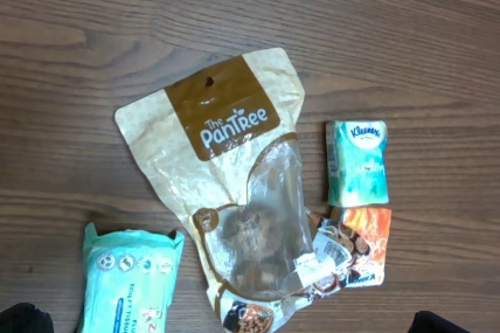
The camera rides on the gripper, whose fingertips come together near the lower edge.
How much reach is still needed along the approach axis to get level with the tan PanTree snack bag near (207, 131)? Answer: 206 mm
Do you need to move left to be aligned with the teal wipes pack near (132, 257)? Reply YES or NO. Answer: YES
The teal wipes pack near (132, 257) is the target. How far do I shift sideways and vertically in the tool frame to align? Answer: 72 mm to the left, 102 mm down
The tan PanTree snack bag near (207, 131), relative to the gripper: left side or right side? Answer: left
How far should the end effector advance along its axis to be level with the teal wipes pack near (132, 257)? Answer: 170 mm
